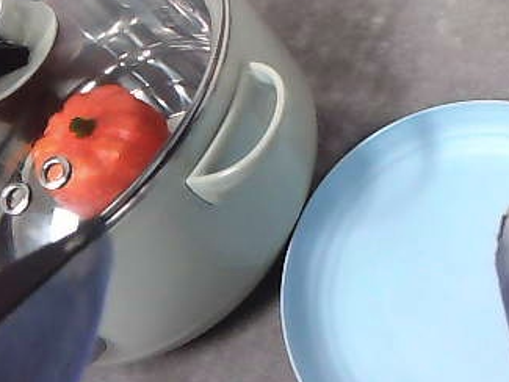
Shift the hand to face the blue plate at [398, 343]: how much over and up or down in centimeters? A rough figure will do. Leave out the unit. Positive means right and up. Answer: [5, -18]
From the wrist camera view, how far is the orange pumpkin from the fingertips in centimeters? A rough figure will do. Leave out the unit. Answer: 29
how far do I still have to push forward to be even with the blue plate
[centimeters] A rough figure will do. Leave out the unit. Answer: 18
